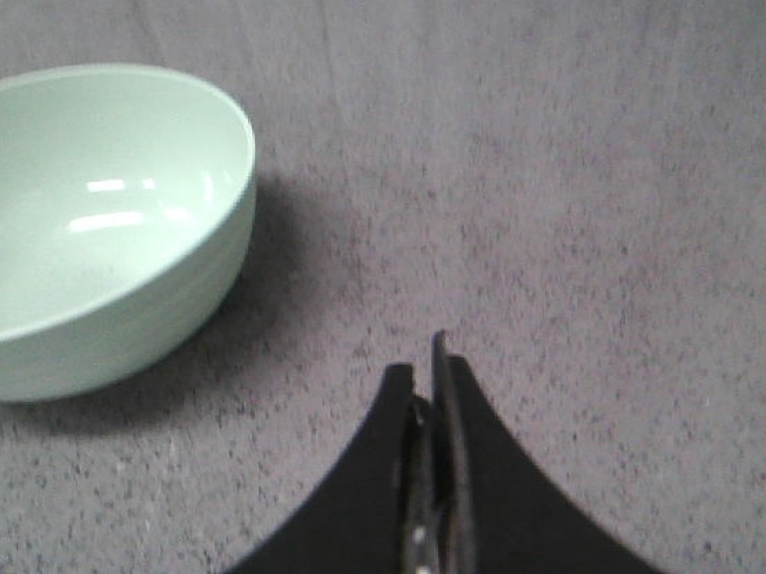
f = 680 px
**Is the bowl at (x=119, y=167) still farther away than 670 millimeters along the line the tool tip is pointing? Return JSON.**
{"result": false}

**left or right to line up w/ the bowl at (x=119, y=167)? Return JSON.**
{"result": "left"}

